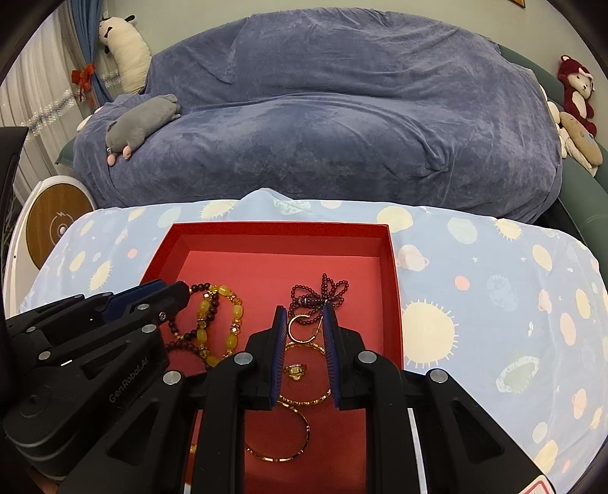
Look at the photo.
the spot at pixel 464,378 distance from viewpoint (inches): 6
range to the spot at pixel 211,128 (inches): 29
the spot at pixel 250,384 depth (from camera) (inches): 3
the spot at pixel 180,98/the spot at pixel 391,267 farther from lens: spot at pixel 180,98
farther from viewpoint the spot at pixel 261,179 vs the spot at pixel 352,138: spot at pixel 261,179
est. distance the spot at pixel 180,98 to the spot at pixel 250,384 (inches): 57
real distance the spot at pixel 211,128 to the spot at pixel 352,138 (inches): 20
